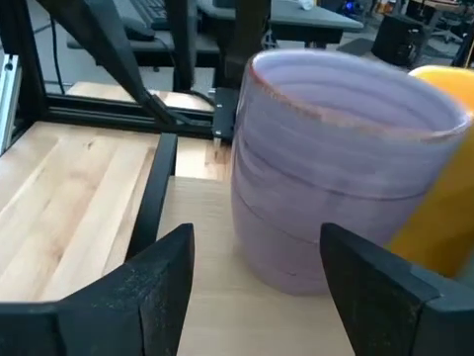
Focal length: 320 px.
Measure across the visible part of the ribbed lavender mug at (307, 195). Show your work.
Actual size ≈ 12.2 cm
Edges: (265, 281), (374, 62)
Apparent size = sqrt((374 - 265)^2 + (281 - 62)^2) = 245 px
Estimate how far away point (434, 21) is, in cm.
334.1
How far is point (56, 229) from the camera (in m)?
0.366
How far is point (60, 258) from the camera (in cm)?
33.7
